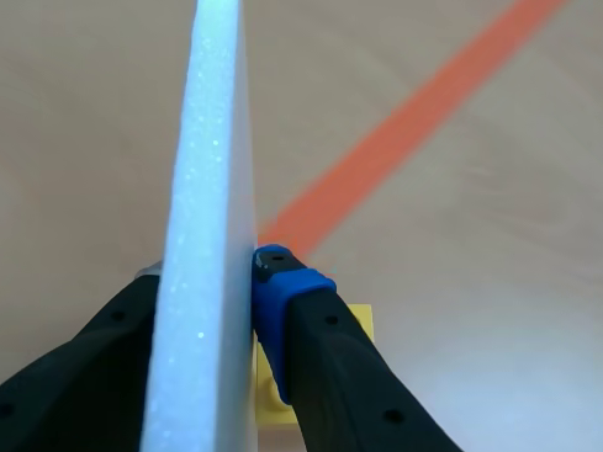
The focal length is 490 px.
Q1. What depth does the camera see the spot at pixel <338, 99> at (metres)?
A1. Estimated at 0.236 metres.

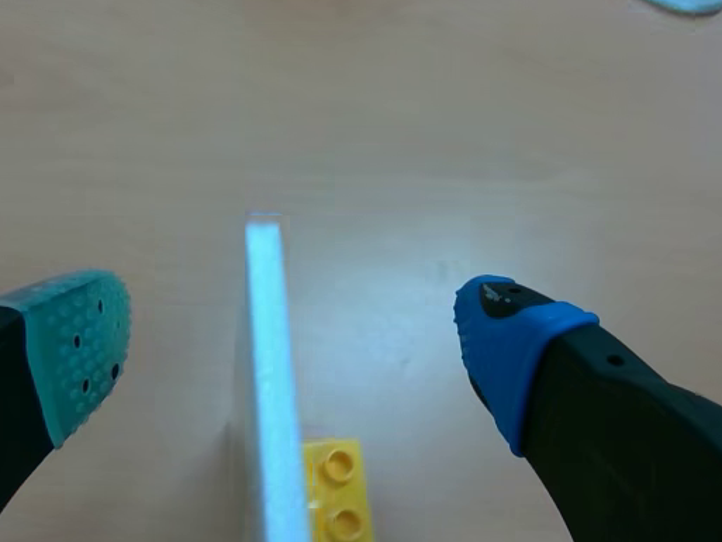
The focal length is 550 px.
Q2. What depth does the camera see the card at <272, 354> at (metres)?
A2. Estimated at 0.087 metres.

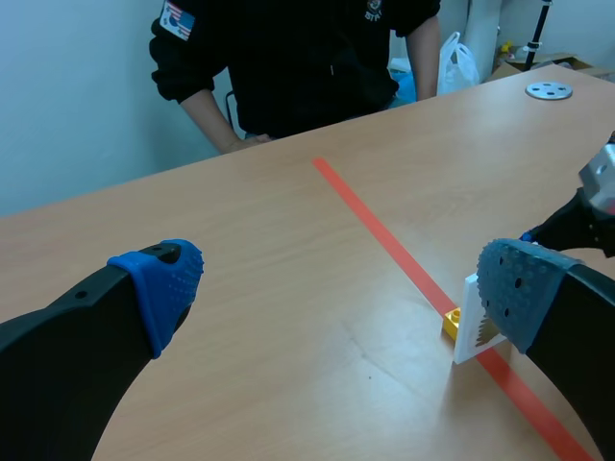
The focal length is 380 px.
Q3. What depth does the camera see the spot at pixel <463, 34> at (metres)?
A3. Estimated at 2.188 metres.

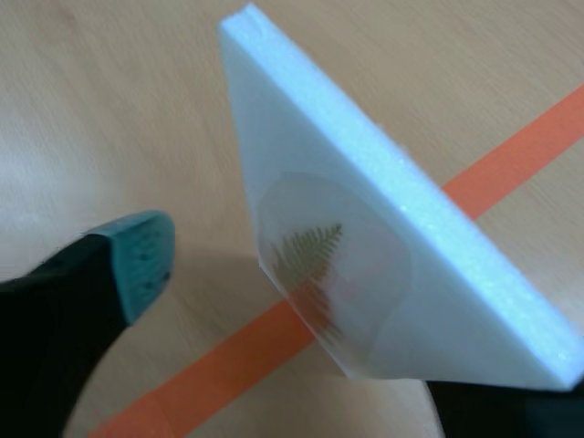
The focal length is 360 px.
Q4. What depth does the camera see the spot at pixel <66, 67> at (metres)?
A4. Estimated at 0.200 metres.

